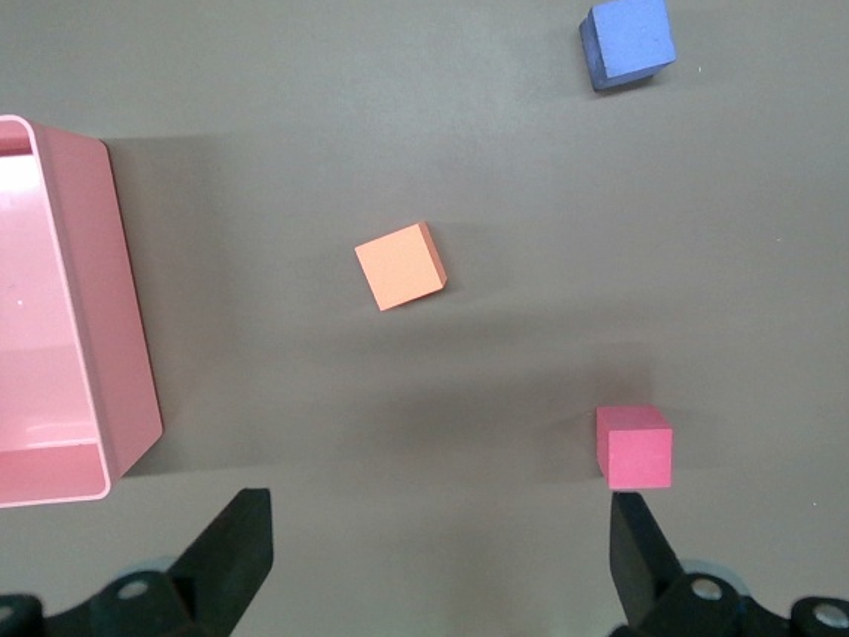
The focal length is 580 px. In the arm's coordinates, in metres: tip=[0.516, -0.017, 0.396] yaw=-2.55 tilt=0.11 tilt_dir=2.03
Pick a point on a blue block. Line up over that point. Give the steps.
Blue block: pixel (625, 31)
Where the gripper would land: (474, 269)
Error right in the image: about 0.128 m
Error up in the image: about 0.203 m
Image right, in the arm's axes = (cos(yaw), sin(yaw)) = (cos(-2.55), sin(-2.55)) = (-0.830, -0.558)
Image up, in the arm's axes = (-sin(yaw), cos(yaw)) = (0.558, -0.830)
Move = error right * image right + error up * image up = 0.128 * (-0.830, -0.558) + 0.203 * (0.558, -0.830) = (0.007, -0.240) m
Goal = tip + move = (0.516, -0.017) + (0.007, -0.240) = (0.523, -0.257) m
Length of the move = sqrt(0.007^2 + (-0.240)^2) = 0.240 m
Lined up already (within 0.02 m)? 0.240 >= 0.02, so no
